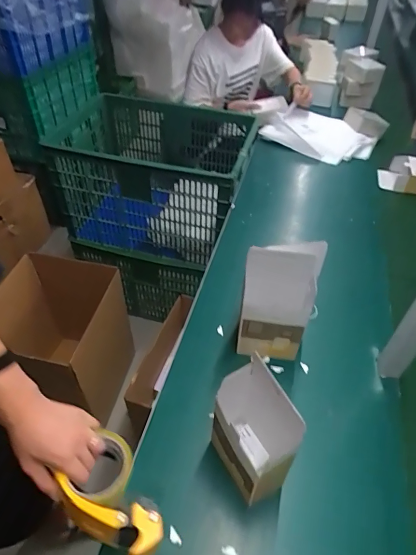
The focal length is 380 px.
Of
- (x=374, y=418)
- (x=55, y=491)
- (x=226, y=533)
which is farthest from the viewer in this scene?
(x=374, y=418)

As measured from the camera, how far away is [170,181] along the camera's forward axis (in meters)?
1.167

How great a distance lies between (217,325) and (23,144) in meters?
1.394

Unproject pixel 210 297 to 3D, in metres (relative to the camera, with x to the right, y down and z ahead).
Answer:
(0.005, 0.046, 0.891)

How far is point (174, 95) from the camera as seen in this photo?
2635 mm

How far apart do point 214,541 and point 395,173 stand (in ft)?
3.811

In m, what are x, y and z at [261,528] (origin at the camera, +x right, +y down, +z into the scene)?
(0.080, 0.377, 0.571)

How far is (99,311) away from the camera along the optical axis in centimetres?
135.8

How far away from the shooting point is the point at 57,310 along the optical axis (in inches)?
54.68

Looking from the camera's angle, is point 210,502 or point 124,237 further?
point 124,237

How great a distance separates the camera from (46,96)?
5.464ft

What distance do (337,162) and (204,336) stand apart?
0.900 metres

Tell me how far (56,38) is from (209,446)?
176.9cm

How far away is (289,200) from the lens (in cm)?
123.4

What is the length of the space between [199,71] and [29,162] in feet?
2.827

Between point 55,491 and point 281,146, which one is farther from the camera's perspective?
point 281,146

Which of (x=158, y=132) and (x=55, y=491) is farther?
(x=158, y=132)

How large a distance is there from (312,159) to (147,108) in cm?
66.5

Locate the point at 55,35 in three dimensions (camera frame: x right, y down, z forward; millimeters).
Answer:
(-653, -1038, 1627)

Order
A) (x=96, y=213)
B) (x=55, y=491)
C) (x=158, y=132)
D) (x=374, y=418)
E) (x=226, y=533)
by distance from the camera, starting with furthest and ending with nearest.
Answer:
(x=158, y=132), (x=96, y=213), (x=374, y=418), (x=226, y=533), (x=55, y=491)

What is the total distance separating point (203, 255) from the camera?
1.349 m

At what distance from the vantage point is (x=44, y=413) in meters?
0.492

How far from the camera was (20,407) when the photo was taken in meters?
0.477
